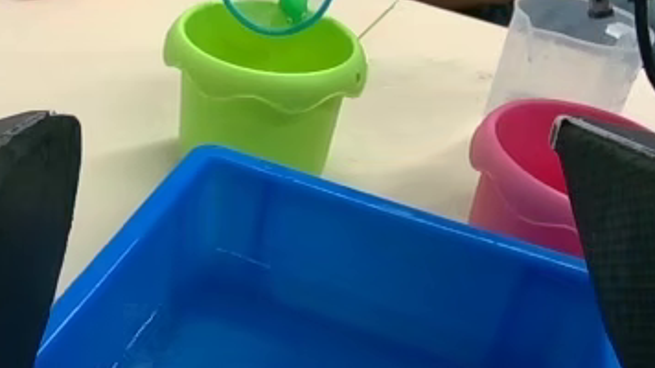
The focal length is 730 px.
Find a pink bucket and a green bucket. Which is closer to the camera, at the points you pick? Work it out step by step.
Pink bucket: pixel (523, 199), depth ≈ 33.1 cm
Green bucket: pixel (260, 96), depth ≈ 36.9 cm
Depths: 33.1 < 36.9
Answer: pink bucket
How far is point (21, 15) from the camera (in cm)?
62.0
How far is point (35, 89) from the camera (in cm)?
50.9
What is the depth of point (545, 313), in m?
0.30
